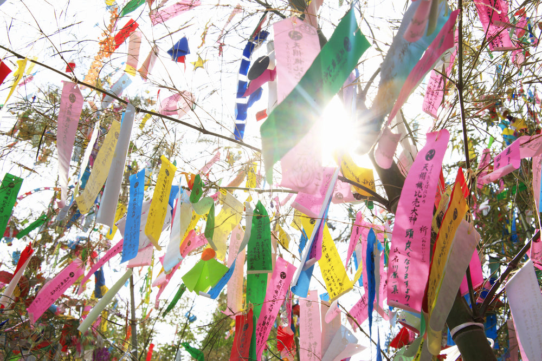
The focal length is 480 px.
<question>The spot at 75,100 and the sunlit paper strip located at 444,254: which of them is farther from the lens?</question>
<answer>the spot at 75,100</answer>
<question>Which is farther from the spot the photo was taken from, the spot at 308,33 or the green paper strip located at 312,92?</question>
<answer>the spot at 308,33</answer>
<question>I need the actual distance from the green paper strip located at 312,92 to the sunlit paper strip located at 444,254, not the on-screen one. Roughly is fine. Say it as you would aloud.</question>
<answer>thirty-six centimetres</answer>
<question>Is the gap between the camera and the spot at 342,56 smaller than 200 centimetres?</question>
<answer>yes</answer>
